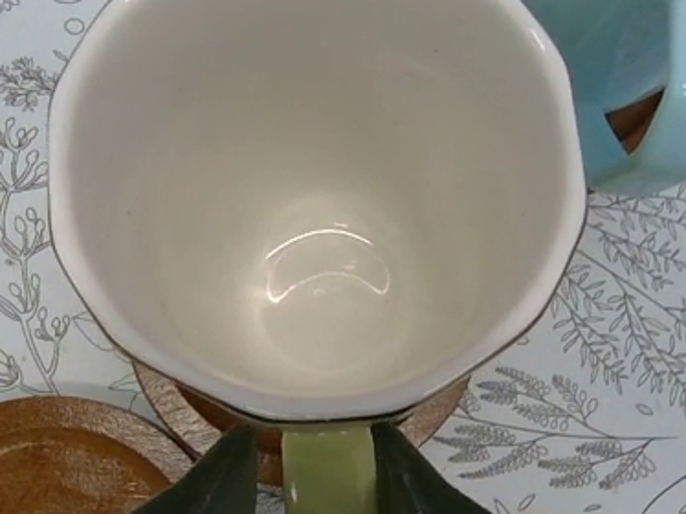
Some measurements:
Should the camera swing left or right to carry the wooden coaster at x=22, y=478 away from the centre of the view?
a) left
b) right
b) right

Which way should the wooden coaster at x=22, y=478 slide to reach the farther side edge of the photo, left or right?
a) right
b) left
a) right

